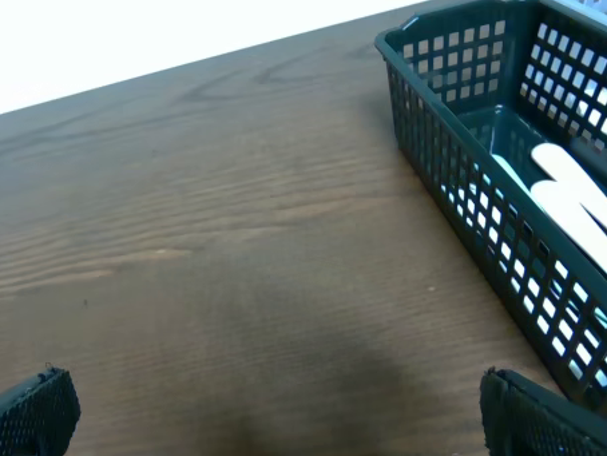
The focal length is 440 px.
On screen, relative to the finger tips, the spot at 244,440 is lower.
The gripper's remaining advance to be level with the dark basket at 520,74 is 29.3 cm.
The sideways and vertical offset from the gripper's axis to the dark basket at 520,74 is 19.6 cm right and 4.0 cm up.
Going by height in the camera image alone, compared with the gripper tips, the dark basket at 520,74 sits higher.
